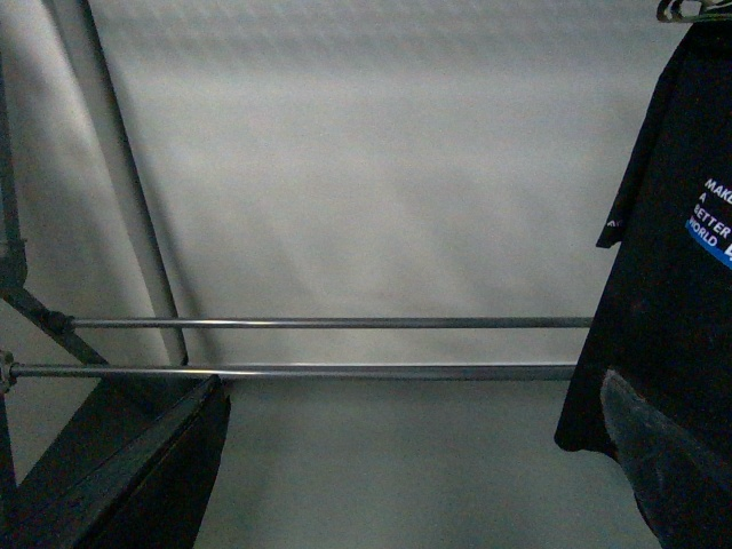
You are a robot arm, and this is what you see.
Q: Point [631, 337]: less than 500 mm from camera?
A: No
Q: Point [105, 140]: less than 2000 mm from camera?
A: Yes
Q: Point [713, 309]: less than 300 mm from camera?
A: No
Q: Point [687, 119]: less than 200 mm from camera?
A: No
